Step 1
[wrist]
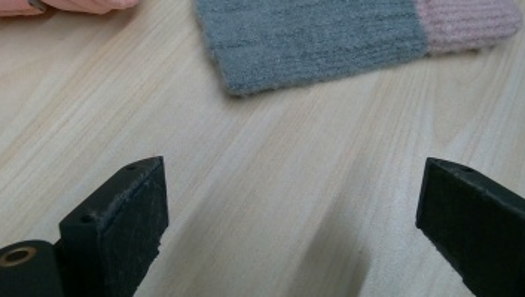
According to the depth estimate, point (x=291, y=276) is 11.2 cm from the camera.
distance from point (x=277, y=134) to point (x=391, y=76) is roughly 6.6 cm
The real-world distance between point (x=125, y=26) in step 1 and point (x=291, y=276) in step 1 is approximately 13.4 cm.
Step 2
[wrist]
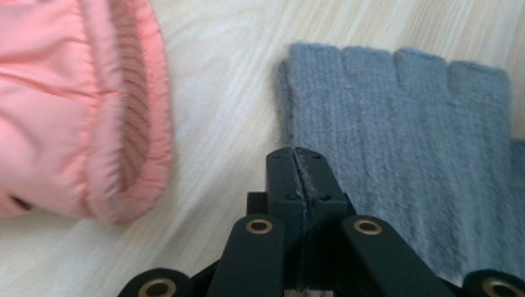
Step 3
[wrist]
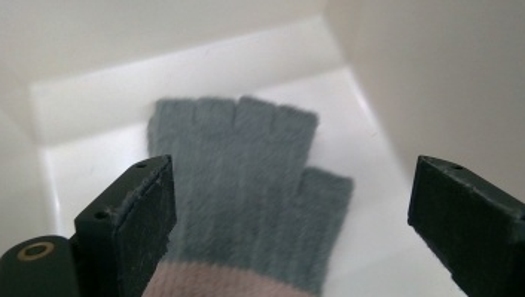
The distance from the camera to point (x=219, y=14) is 22.0 cm.
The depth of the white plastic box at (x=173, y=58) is 22.5 cm.
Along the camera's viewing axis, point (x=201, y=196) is 19.0 cm out.
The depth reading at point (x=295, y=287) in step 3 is 17.8 cm.
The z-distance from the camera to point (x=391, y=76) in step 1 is 15.5 cm.
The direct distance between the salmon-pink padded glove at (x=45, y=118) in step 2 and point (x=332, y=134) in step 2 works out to 9.1 cm.
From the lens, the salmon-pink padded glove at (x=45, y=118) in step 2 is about 8.2 cm away.
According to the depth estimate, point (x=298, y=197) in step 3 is 19.4 cm from the camera.
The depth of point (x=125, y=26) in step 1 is 15.3 cm.
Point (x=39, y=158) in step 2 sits 7.9 cm from the camera.
